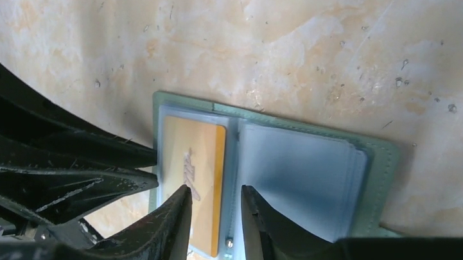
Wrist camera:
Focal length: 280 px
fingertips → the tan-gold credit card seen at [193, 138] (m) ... 0.043
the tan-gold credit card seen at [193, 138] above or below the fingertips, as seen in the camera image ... above
